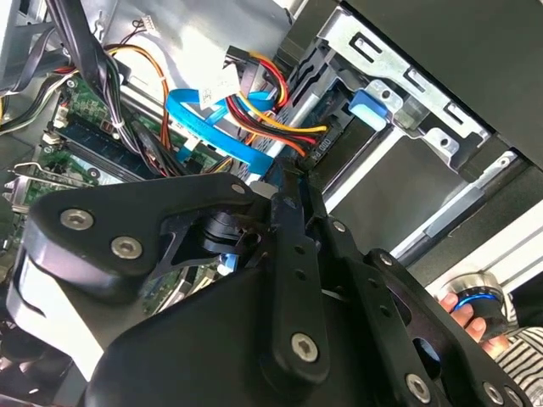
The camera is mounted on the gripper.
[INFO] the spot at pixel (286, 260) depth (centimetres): 8.4
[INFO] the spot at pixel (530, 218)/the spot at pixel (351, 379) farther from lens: spot at pixel (530, 218)
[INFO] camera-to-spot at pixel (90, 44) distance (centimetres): 16.7
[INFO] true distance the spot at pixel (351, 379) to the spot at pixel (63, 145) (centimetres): 31.2
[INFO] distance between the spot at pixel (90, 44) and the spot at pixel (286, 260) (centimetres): 15.7
